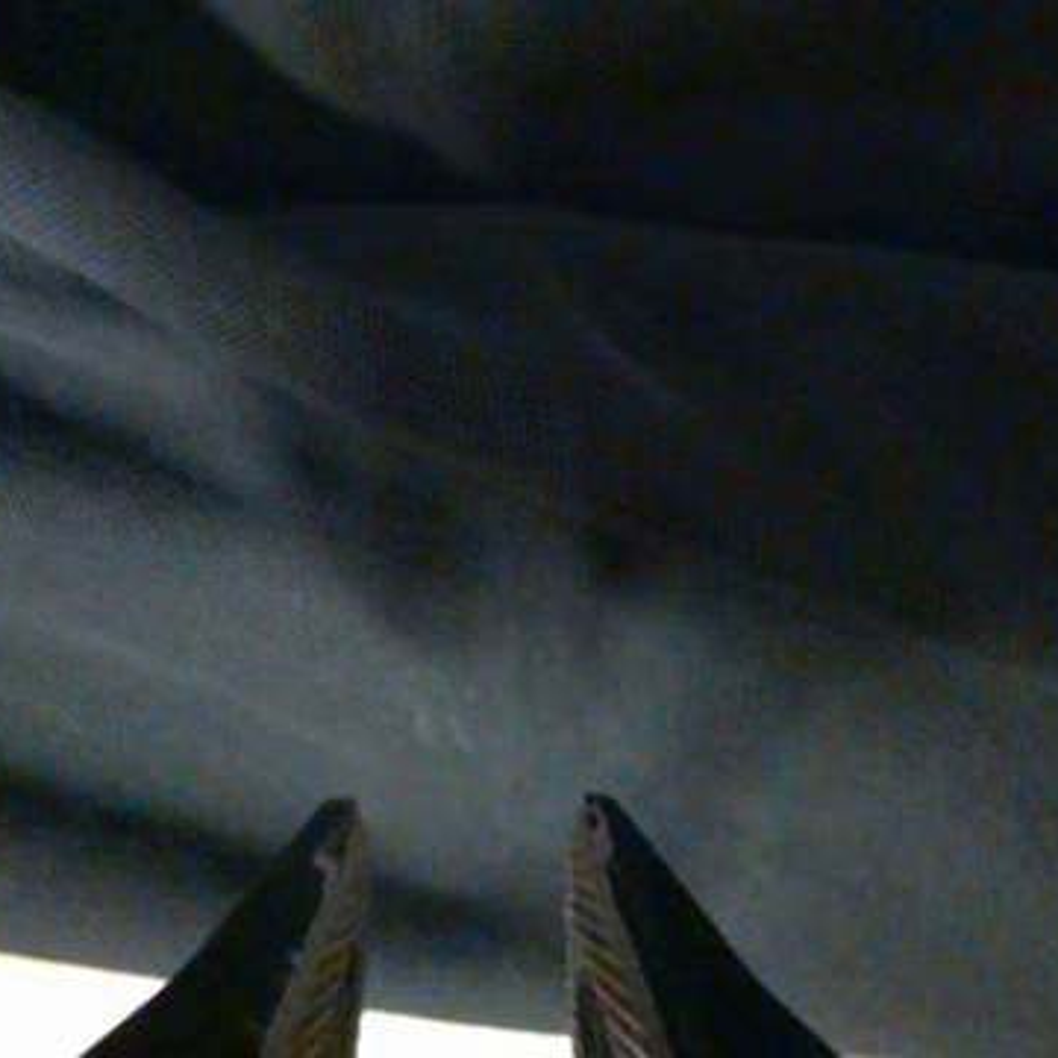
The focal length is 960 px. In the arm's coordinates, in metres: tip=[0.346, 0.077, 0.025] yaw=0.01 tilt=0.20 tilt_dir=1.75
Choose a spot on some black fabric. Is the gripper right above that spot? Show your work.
Black fabric: at (468, 409)
Where the gripper would land: (480, 720)
Error right in the image ≈ -0.002 m
Error up in the image ≈ 0.043 m
Image right, in the arm's axes = (cos(yaw), sin(yaw)) = (cos(0.01), sin(0.01)) = (1.000, 0.010)
Image up, in the arm's axes = (-sin(yaw), cos(yaw)) = (-0.010, 1.000)
Move = error right * image right + error up * image up = -0.002 * (1.000, 0.010) + 0.043 * (-0.010, 1.000) = (-0.002, 0.043) m
New position = tip + move = (0.346, 0.077) + (-0.002, 0.043) = (0.344, 0.120) m
Distance to move = sqrt((-0.002)^2 + 0.043^2) = 0.043 m
Lined up (within 0.02 m)? 0.043 >= 0.02, so no
